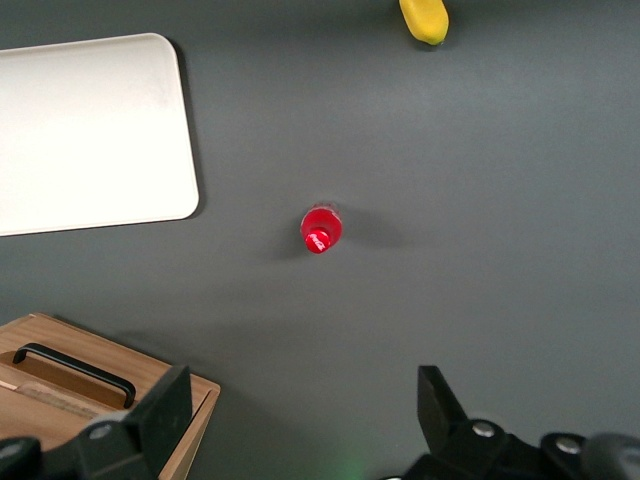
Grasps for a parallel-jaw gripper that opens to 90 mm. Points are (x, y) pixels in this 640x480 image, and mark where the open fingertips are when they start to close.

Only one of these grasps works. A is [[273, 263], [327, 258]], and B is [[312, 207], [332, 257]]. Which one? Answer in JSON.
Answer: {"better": "B", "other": "slips"}

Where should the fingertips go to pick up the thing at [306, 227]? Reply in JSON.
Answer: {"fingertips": [[292, 232], [346, 231]]}

